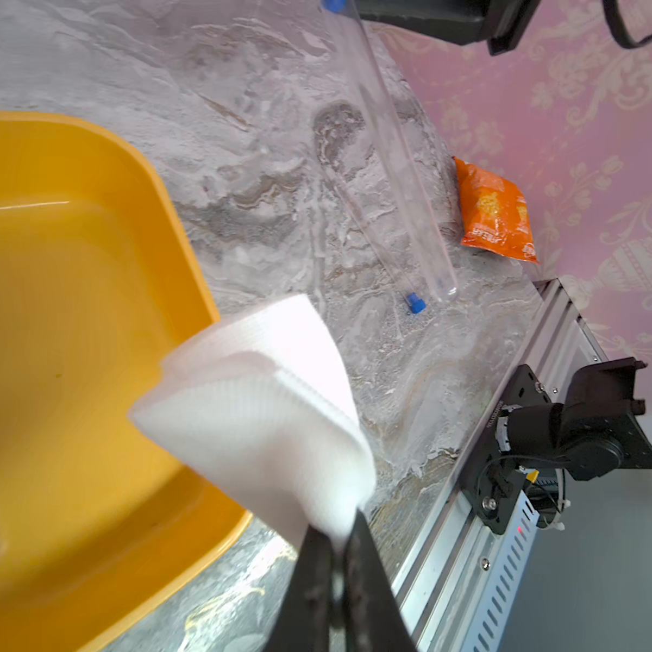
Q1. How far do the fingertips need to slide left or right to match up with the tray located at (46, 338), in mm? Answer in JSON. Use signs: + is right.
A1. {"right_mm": -179}

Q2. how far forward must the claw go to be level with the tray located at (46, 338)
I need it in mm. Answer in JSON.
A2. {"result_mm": 134}

